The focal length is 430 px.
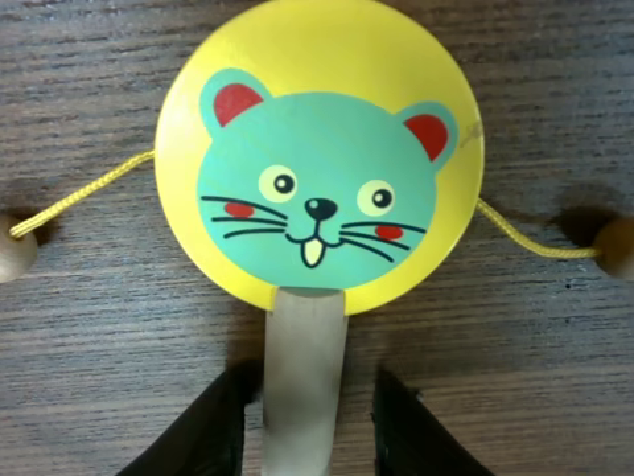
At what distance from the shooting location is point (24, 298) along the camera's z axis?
8.8 cm

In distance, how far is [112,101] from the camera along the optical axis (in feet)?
0.234

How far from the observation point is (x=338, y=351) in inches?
3.10

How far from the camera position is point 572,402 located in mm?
103

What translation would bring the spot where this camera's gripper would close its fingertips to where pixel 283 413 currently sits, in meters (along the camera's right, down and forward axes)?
(-0.005, 0.000, -0.012)

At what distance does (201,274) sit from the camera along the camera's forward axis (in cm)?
8.6

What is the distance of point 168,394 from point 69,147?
0.059 meters

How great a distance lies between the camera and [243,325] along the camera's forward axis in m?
0.091

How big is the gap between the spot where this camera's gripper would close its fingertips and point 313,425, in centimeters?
1.2

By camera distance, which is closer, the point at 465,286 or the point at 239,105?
the point at 239,105

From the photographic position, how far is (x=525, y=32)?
2.66 inches

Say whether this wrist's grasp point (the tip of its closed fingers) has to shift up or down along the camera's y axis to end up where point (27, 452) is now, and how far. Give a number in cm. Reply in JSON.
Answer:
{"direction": "down", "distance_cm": 2.1}

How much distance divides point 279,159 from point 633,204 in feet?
0.222

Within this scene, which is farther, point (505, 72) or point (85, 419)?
point (85, 419)

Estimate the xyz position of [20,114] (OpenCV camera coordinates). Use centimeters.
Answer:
(-5.0, -2.1, 7.2)

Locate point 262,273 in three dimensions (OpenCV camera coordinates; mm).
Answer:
(-9, 6, 71)

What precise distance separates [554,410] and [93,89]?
0.121m

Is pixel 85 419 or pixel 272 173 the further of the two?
pixel 85 419

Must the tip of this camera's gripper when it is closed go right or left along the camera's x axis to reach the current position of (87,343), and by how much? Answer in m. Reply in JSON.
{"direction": "left", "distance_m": 0.048}

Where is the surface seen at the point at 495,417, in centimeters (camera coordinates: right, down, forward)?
(4.4, 4.4, 10.4)

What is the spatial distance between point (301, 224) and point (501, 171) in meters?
0.038

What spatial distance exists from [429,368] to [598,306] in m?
0.038

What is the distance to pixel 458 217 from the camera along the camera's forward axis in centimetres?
6.7

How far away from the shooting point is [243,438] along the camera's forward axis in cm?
9.6

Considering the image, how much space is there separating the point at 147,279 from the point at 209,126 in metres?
0.039
